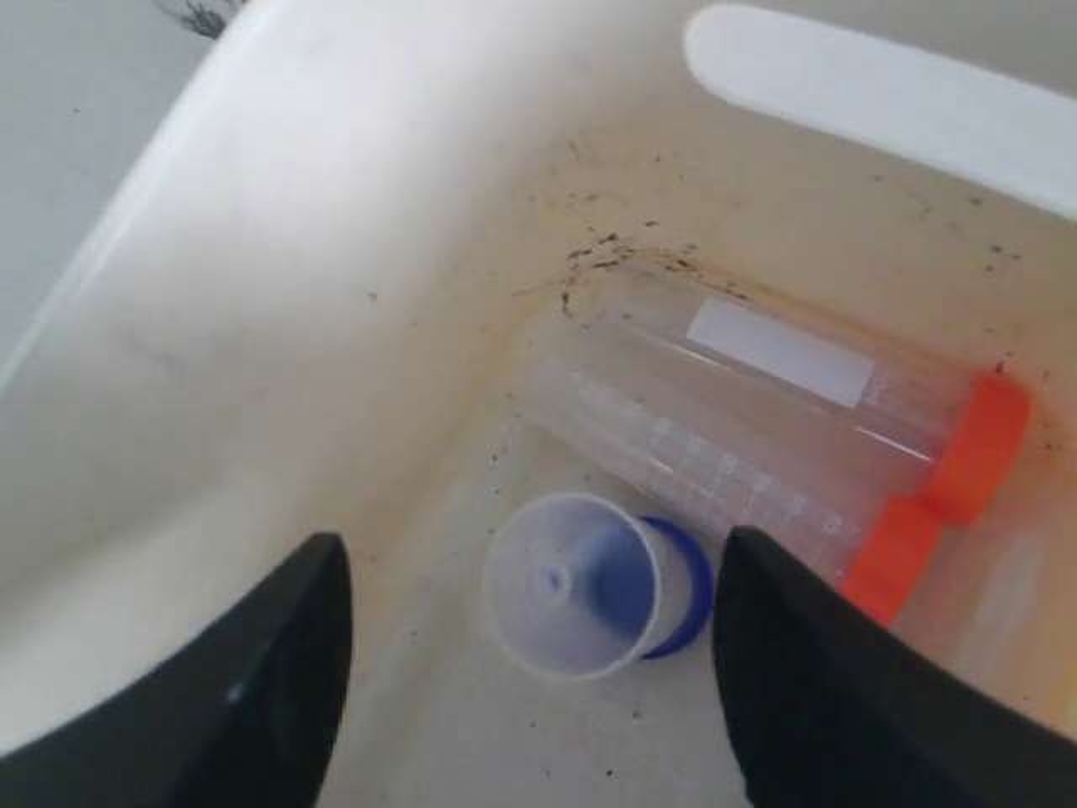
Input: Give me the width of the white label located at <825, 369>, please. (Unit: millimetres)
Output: It measures about 15 millimetres.
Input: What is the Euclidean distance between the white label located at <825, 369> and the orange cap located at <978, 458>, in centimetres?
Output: Roughly 4.4 centimetres.
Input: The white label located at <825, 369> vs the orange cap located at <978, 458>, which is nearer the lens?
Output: The orange cap is nearer.
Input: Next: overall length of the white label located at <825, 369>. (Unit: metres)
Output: It's about 0.049 metres long.
